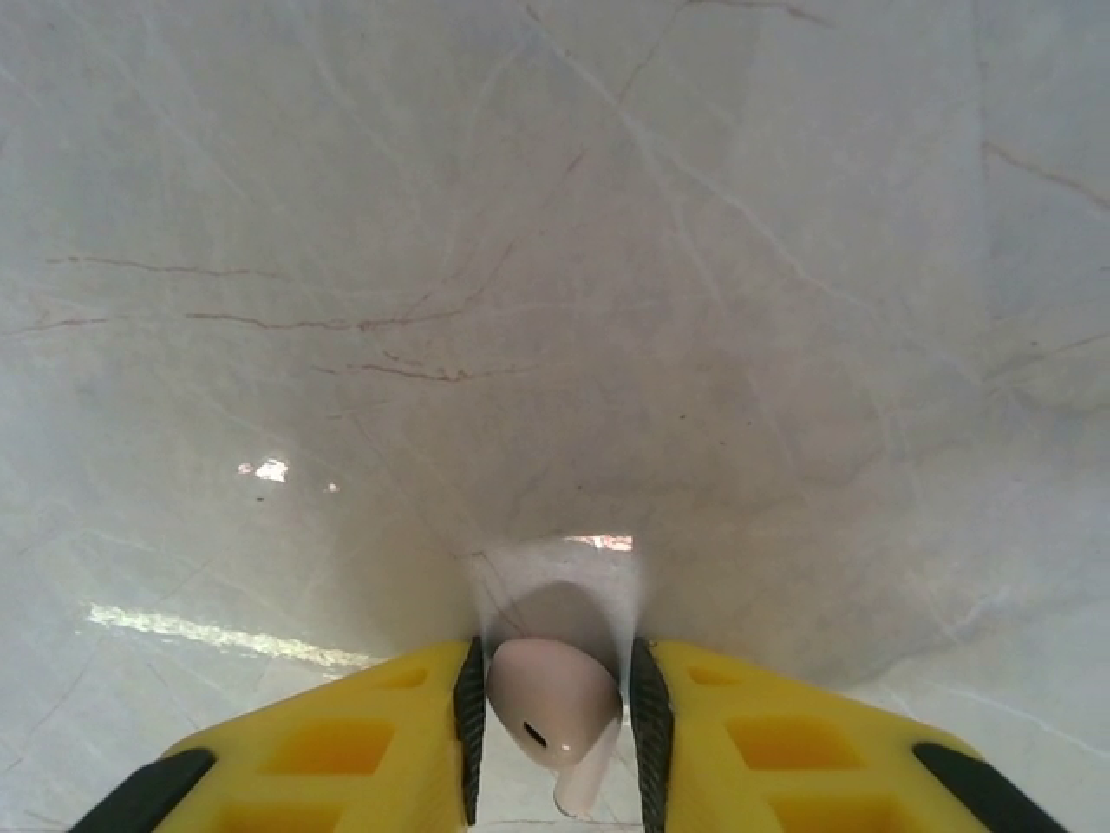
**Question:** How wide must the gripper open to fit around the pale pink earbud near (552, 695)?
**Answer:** The pale pink earbud near (552, 695) is roughly 15 mm across.

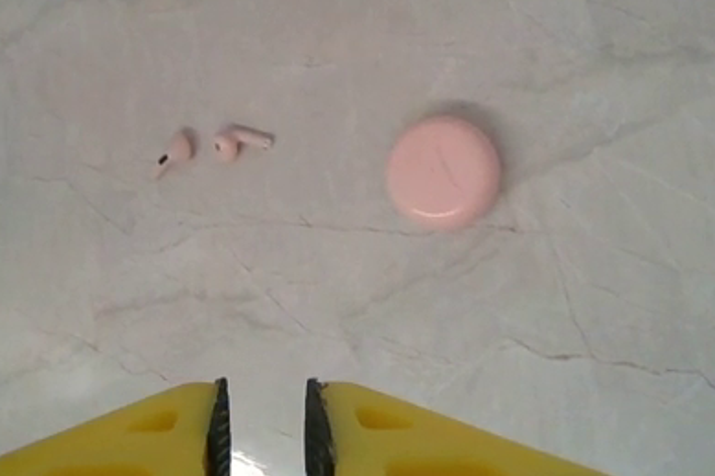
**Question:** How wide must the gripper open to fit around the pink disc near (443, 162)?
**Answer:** The pink disc near (443, 162) is roughly 47 mm across.

